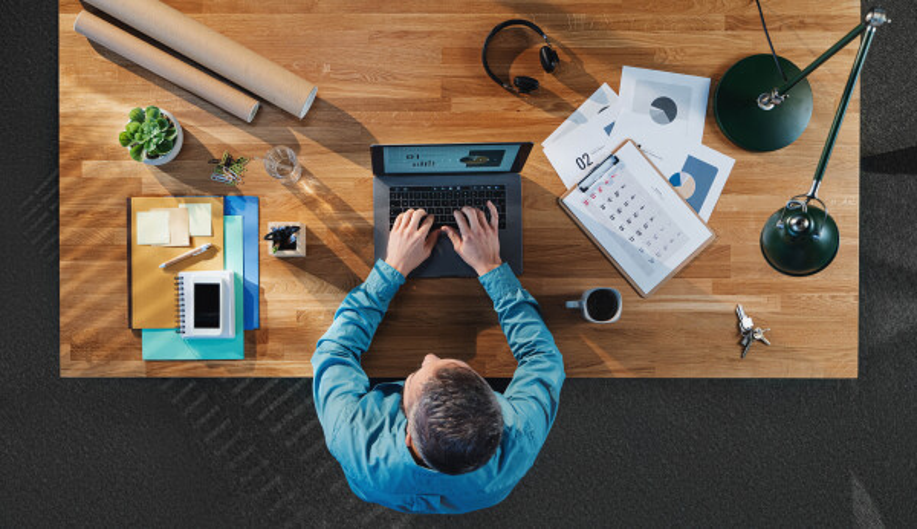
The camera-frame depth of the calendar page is 4.8 feet.
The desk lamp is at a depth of 4.6 feet.
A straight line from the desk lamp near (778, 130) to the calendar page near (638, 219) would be 1.2 feet long.
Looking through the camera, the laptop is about 4.7 feet away.
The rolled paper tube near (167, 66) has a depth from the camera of 4.6 feet.
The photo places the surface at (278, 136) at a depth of 4.8 feet.
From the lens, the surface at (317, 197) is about 4.8 feet away.
